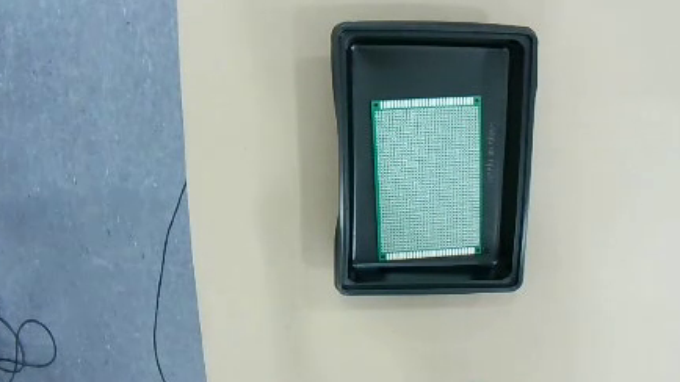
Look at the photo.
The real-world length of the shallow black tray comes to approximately 188 mm.
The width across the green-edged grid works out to 80 mm.
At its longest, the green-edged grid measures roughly 118 mm.
